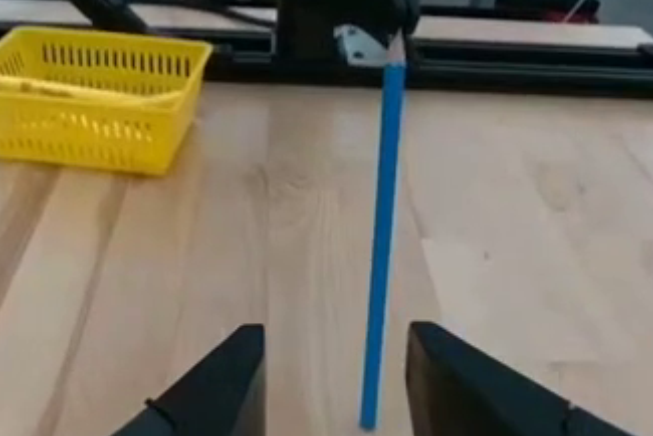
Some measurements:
(1) how far is the yellow basket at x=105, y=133 away from the gripper tips
In millimetres, please.
Solution: ~343 mm
(2) The thin straight blue pen, relative to the gripper: left side or right side?
Solution: right
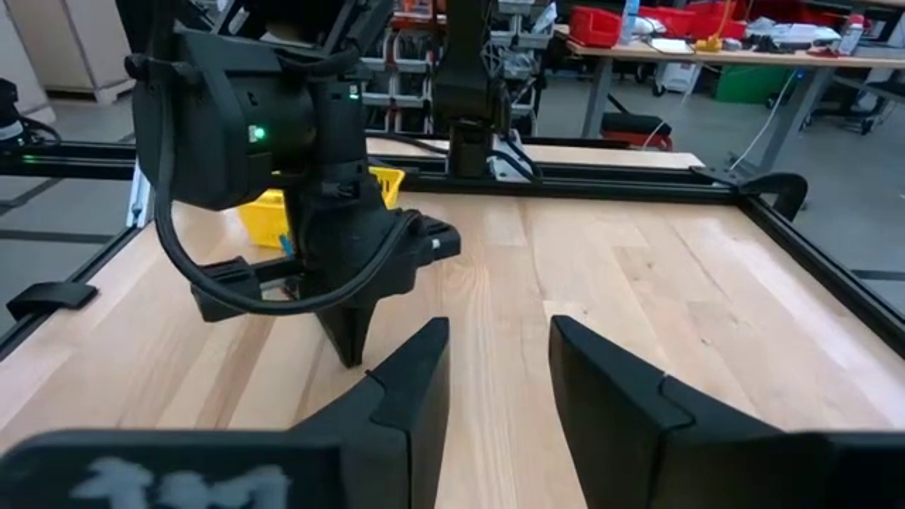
(3) how far is the yellow basket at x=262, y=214 away from the gripper tips
In millimetres, please.
Solution: ~396 mm
